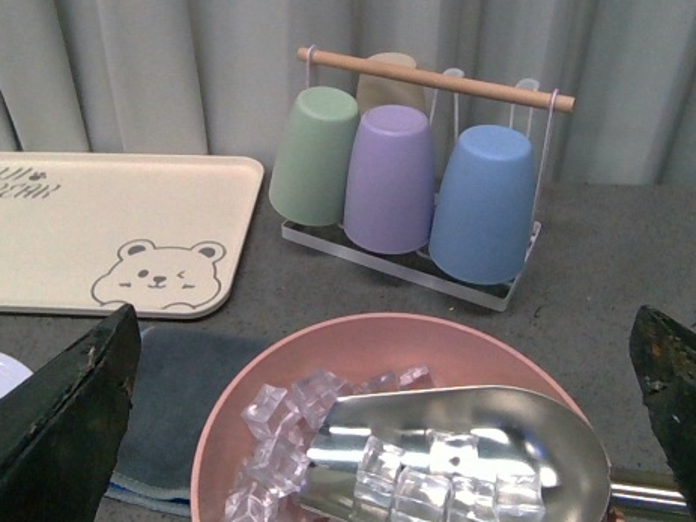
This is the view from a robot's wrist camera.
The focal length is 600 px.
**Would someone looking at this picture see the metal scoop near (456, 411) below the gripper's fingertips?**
yes

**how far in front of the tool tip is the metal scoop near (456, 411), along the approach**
13.7 cm

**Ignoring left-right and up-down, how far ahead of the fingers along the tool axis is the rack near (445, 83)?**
40.8 cm

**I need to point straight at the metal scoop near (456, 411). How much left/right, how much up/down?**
right: 6.1 cm / down: 18.9 cm

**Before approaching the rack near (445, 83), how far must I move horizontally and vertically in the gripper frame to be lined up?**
right: 9.4 cm / down: 10.9 cm

